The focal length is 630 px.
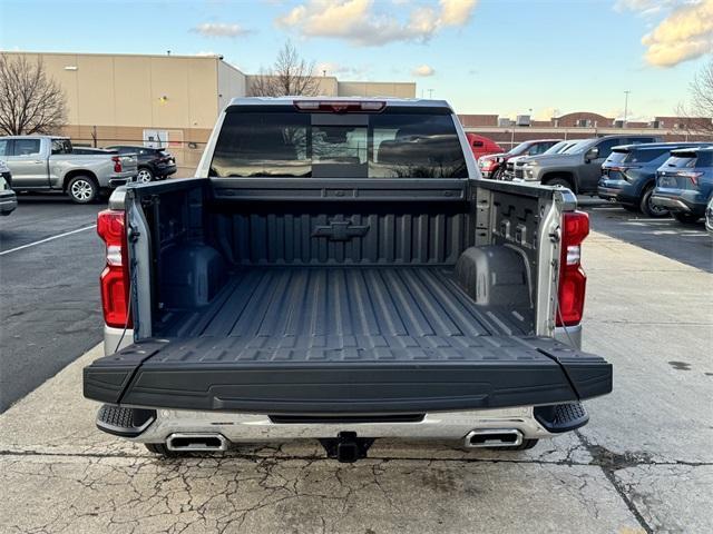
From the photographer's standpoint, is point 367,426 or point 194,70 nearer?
point 367,426

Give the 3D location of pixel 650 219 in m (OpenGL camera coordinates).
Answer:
(7.54, 1.22, -16.27)

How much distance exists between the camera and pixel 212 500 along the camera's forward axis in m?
3.26

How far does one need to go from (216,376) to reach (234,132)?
247 centimetres

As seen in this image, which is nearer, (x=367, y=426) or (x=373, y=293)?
(x=367, y=426)

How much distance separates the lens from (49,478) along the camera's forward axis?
135 inches

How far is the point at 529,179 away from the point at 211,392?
1680 centimetres

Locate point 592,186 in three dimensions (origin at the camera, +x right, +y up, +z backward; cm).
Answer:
(686, 235, -1844)

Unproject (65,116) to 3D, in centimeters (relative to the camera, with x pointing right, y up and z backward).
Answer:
(-1727, 895, -3756)

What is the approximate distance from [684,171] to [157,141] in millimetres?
32887

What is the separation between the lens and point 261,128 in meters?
4.59

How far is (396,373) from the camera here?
2.60 m

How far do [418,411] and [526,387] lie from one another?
1.52 ft

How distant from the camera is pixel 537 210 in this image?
3.29m

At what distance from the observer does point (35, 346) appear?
18.4 ft

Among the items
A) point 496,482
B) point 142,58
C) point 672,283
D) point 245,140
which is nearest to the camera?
point 496,482

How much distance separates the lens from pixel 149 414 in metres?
2.79

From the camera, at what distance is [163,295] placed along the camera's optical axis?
3.49 m

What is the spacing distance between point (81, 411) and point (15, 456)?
644 mm

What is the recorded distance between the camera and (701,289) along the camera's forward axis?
833 cm

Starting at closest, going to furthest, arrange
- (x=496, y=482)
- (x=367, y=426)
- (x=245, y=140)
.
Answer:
(x=367, y=426), (x=496, y=482), (x=245, y=140)

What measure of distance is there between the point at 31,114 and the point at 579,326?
112ft

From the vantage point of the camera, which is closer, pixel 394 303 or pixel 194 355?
pixel 194 355
